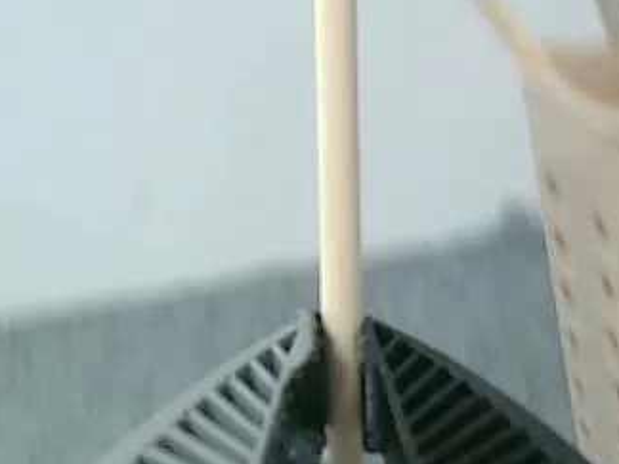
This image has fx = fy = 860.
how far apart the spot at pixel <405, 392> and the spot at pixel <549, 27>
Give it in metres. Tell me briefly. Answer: roughly 0.368 metres
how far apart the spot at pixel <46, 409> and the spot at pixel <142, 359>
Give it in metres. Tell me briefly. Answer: roughly 0.046 metres
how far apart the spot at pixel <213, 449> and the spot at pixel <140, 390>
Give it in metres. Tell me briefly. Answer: roughly 0.321 metres
